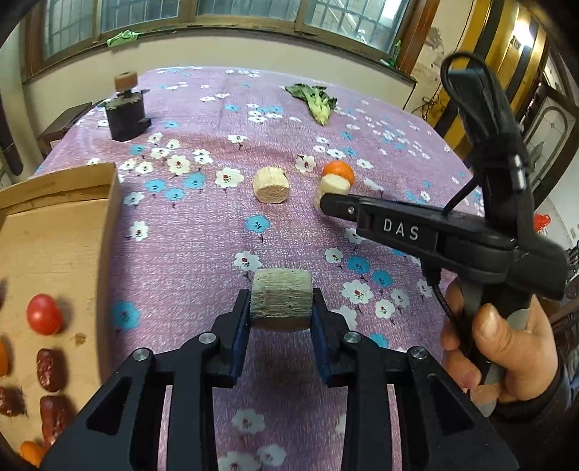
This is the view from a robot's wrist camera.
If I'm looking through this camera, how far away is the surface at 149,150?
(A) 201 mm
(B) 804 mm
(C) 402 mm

(A) 201 mm

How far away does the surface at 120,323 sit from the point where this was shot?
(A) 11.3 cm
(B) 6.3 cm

(A) 11.3 cm

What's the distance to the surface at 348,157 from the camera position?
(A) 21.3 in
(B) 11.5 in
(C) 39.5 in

(B) 11.5 in

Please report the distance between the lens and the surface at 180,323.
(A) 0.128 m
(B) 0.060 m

(A) 0.128 m

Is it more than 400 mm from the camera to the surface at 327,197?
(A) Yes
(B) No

(B) No

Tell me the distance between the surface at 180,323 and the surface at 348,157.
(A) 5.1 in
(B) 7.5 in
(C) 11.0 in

(C) 11.0 in

